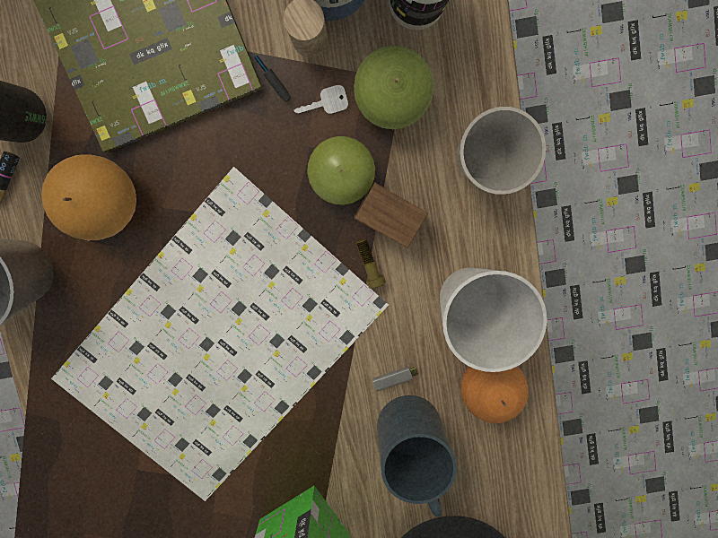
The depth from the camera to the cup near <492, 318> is 55.9 centimeters.
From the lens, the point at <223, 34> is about 51.3 centimeters away.
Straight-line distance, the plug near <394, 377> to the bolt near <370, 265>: 12.3 centimeters.
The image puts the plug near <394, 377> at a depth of 57.3 centimeters.
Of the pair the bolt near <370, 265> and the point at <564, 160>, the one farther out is the point at <564, 160>.
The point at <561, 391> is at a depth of 143.5 centimeters.
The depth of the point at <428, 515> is 60.7 centimeters.
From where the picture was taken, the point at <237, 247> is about 55.7 centimeters away.
